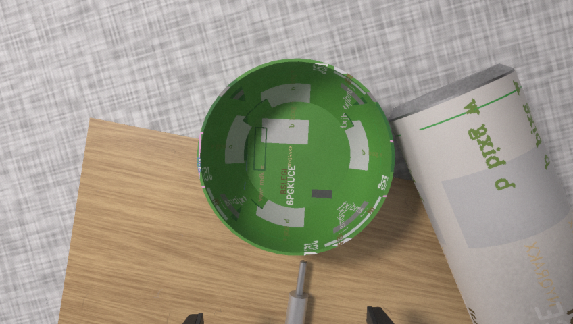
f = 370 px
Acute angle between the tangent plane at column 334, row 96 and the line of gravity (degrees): 32
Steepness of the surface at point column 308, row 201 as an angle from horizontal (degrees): 0
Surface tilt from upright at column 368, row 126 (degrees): 24
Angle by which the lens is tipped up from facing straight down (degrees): 5
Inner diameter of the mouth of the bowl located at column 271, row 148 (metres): 0.079
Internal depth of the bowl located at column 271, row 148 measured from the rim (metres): 0.033
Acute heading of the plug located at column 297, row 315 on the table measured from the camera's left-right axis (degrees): 82
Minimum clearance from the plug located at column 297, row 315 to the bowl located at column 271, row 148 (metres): 0.022
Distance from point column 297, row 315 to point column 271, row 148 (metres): 0.086
